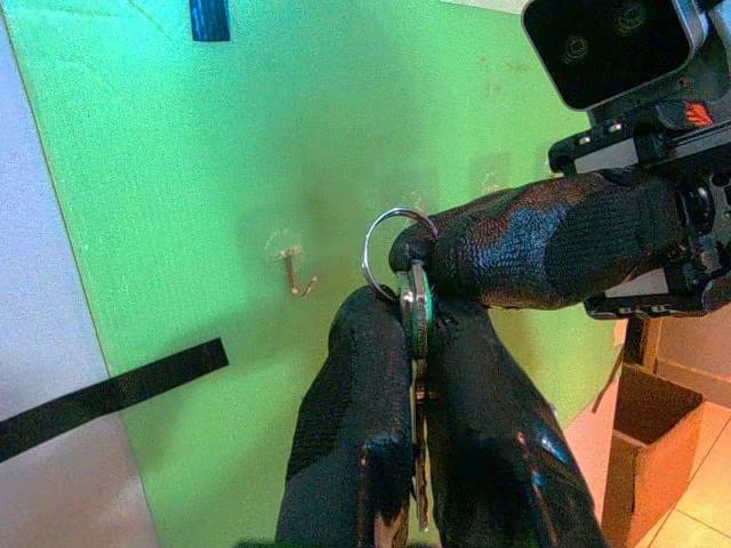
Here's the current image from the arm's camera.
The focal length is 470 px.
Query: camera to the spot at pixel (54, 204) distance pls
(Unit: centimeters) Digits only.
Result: 18.4
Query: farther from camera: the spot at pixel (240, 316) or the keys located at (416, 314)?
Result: spot at pixel (240, 316)
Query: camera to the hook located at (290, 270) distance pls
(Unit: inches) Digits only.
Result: 10.2
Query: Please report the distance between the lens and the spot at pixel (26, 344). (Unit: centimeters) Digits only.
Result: 18.7
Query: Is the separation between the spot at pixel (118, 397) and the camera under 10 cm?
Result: No.
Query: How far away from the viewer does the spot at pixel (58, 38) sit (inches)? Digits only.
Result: 6.8
